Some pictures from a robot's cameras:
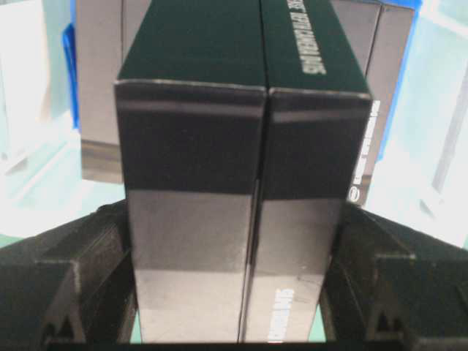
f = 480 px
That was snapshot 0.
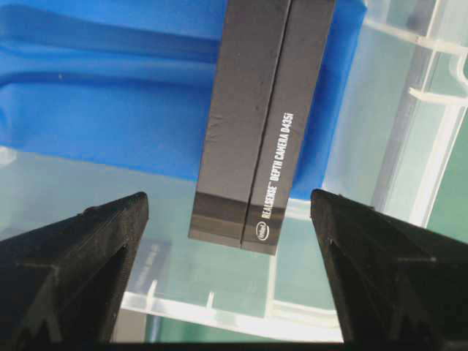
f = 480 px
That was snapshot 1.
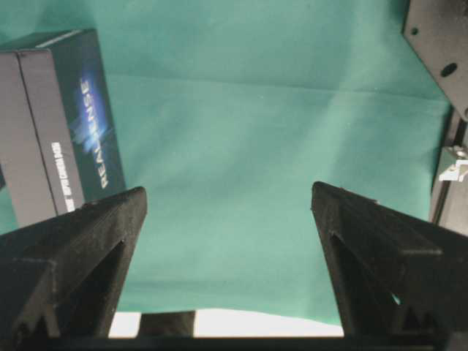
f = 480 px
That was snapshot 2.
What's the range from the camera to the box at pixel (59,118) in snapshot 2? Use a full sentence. The box at pixel (59,118) in snapshot 2 is at a depth of 30.0 centimetres.
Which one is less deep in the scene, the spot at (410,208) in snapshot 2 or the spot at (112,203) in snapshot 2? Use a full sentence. Comparing the spot at (410,208) in snapshot 2 and the spot at (112,203) in snapshot 2, the smaller distance from the camera belongs to the spot at (112,203) in snapshot 2.
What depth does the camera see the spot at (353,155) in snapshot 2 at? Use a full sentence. The spot at (353,155) in snapshot 2 has a depth from the camera of 39.3 centimetres.
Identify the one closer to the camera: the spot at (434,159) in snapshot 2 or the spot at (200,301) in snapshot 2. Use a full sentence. Of the two, the spot at (434,159) in snapshot 2 and the spot at (200,301) in snapshot 2, the one nearest the camera is the spot at (434,159) in snapshot 2.
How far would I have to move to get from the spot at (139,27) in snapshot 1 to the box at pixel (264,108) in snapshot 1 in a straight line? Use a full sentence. The distance separating the spot at (139,27) in snapshot 1 and the box at pixel (264,108) in snapshot 1 is roughly 13.4 centimetres.
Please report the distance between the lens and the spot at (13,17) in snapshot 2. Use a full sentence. The photo places the spot at (13,17) in snapshot 2 at a depth of 36.2 centimetres.
